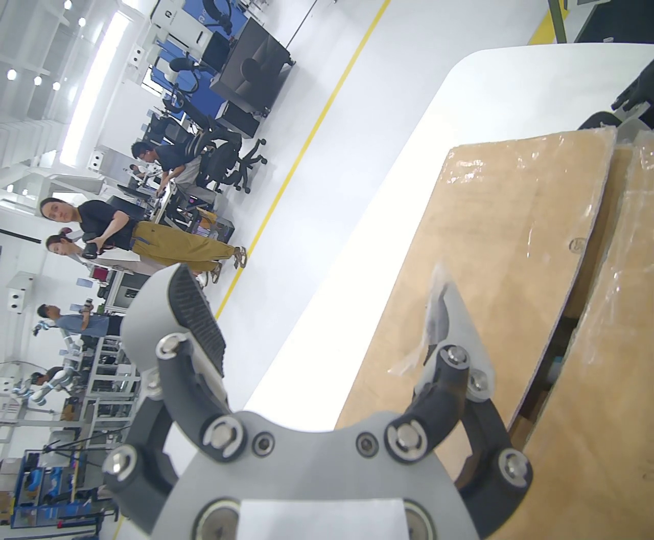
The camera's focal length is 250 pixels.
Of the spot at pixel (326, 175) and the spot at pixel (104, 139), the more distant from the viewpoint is the spot at pixel (104, 139).
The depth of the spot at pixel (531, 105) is 32 cm.
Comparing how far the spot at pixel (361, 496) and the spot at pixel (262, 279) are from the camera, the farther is the spot at pixel (262, 279).
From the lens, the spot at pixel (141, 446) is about 7 cm away.
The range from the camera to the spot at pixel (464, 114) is 40 cm.
